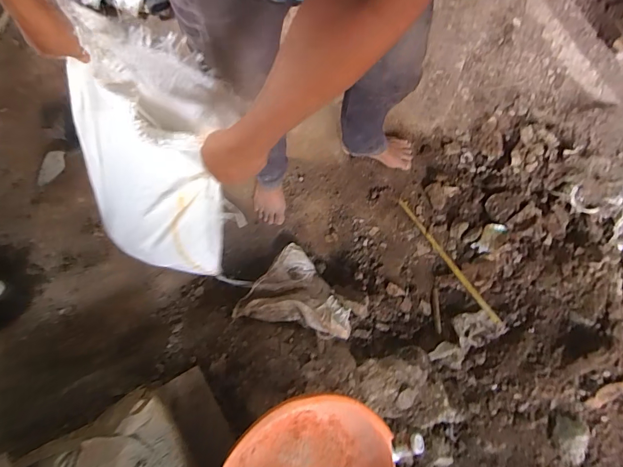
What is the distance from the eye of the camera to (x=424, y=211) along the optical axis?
1.165m

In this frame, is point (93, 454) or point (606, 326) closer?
point (93, 454)

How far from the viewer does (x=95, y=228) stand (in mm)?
1100

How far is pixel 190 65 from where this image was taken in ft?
1.680

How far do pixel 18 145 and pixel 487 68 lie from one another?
61.76 inches

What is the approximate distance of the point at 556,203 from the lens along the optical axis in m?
1.112

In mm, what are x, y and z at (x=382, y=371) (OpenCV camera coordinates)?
(175, 344, 948)

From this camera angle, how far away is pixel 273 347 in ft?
3.110

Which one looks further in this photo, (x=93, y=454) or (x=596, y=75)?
(x=596, y=75)

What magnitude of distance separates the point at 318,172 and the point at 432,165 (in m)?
0.353

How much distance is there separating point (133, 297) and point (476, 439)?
0.970 metres

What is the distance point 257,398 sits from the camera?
936 mm

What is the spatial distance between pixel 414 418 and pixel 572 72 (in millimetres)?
1140

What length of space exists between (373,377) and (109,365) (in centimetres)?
68.1

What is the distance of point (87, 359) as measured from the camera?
0.950m

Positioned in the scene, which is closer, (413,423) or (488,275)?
(413,423)

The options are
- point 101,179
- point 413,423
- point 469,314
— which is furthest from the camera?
point 469,314

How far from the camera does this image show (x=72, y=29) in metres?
0.470

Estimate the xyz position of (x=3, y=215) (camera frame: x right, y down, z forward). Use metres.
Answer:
(-0.949, -0.056, 1.085)

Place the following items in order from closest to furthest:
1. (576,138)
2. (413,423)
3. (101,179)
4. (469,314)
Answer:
(101,179) < (413,423) < (469,314) < (576,138)

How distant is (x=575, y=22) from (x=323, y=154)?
863 millimetres

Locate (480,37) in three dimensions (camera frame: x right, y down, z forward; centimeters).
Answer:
(55.8, -65.2, 128.4)

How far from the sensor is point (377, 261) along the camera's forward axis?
3.643ft
